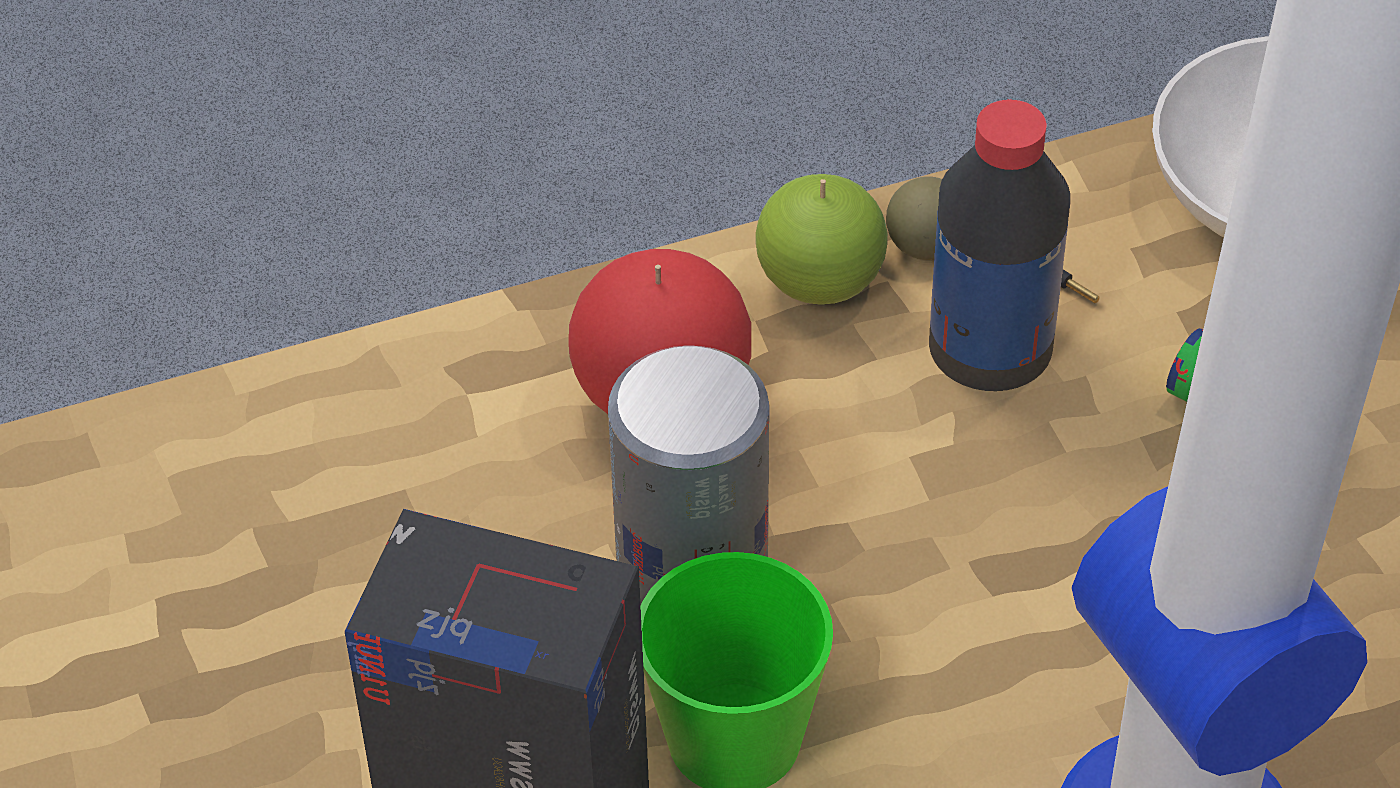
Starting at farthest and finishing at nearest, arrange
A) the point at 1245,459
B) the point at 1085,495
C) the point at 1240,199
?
the point at 1085,495 > the point at 1245,459 > the point at 1240,199

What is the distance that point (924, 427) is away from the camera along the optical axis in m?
1.359

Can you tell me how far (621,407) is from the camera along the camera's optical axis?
3.967 ft

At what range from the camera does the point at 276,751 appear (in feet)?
4.096

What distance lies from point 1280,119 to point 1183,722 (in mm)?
263

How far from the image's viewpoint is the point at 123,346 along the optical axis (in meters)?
2.663

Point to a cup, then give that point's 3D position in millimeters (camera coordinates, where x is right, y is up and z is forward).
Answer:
(734,659), at (15, -112, 1253)

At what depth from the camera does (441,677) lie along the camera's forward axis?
3.578 ft

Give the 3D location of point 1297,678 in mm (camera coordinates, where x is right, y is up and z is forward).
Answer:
(211, -100, 1046)

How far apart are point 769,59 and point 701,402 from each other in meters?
1.718

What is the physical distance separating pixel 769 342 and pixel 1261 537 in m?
0.434

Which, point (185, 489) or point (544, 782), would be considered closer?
point (544, 782)

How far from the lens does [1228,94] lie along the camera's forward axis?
147.1 centimetres

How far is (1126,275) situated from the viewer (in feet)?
4.654

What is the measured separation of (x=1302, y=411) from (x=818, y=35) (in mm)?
2003

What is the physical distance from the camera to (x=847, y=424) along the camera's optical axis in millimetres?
1361

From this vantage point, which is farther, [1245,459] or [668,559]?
[668,559]

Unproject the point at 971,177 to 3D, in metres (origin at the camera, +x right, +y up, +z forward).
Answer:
(0.119, 0.095, 1.295)
